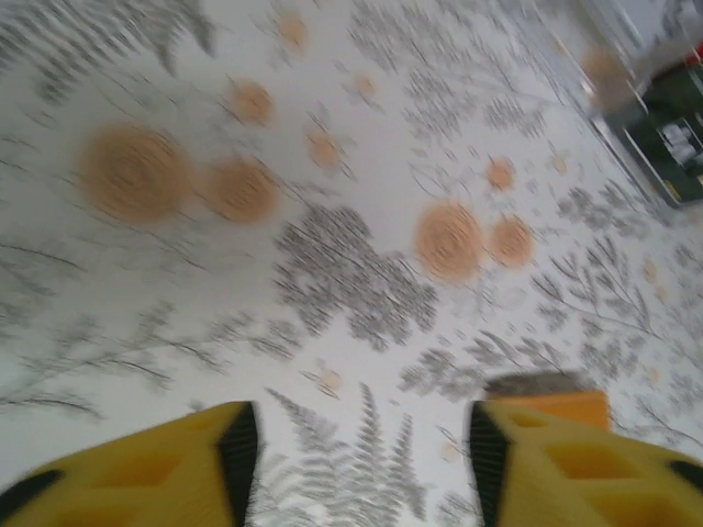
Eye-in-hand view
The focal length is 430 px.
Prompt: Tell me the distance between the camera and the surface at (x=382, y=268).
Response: 204 millimetres.

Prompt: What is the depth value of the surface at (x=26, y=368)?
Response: 146 millimetres.

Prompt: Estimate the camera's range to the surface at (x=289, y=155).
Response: 191 millimetres.

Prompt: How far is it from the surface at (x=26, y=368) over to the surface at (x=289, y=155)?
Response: 127 millimetres.

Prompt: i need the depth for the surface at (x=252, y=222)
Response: 182 millimetres.

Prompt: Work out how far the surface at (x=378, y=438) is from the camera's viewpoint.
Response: 195 millimetres.

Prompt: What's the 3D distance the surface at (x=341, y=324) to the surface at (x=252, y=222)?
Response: 60 millimetres.

